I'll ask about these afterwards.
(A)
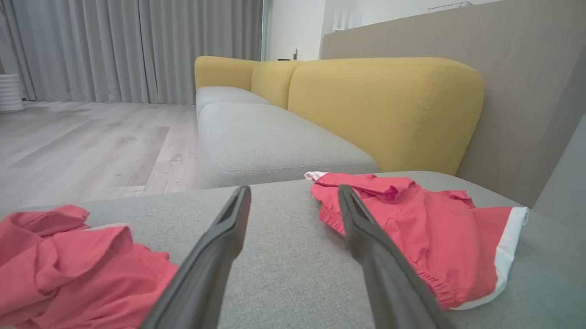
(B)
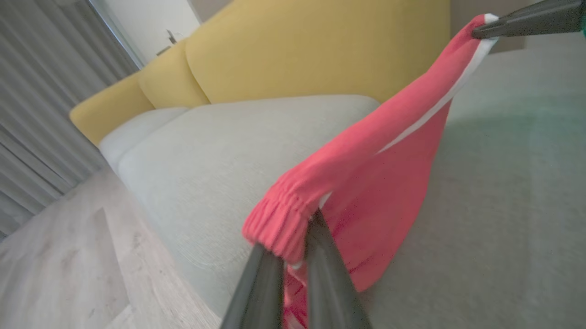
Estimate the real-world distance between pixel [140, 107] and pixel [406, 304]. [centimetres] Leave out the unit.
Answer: 249.7
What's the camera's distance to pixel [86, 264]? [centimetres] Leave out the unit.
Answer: 109.5
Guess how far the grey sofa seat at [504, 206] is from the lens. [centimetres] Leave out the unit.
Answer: 18.4
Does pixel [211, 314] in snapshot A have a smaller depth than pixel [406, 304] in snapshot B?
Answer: yes
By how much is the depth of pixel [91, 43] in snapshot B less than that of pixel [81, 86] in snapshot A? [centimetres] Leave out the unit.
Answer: 34.8
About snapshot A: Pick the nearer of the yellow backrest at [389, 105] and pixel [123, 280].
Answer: pixel [123, 280]
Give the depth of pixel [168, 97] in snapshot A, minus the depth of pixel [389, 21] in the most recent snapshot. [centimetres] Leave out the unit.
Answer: 261.8
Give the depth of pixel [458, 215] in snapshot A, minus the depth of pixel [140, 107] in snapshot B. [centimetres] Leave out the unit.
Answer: -172.1
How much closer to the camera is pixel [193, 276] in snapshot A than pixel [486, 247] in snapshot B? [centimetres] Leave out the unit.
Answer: 10.5
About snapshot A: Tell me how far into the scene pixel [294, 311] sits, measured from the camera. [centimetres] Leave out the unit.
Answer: 19.3
